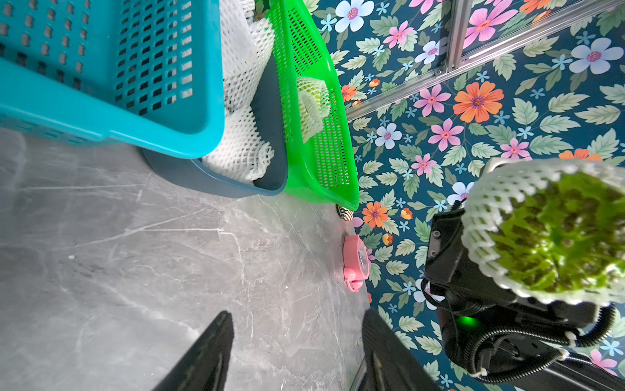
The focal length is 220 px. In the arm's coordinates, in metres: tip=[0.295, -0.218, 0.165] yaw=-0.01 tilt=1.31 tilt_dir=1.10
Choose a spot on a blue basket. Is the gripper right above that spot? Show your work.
Blue basket: at (111, 68)
Where the gripper would land: (124, 333)
Gap right in the picture: about -0.090 m
Gap up in the picture: about 0.177 m
Picture right, in the arm's axes = (cos(yaw), sin(yaw)) = (cos(-0.01), sin(-0.01)) = (1.000, -0.010)
Picture up, in the arm's axes = (-sin(yaw), cos(yaw)) = (0.010, 1.000)
Move = gap right * picture right + gap up * picture up = -0.090 * (1.000, -0.010) + 0.177 * (0.010, 1.000) = (-0.088, 0.178) m
Goal = tip + move = (0.295, -0.218) + (-0.088, 0.178) = (0.207, -0.040) m
Distance to move = sqrt((-0.088)^2 + 0.178^2) = 0.199 m
Lined up (within 0.02 m)? 0.199 >= 0.02, so no
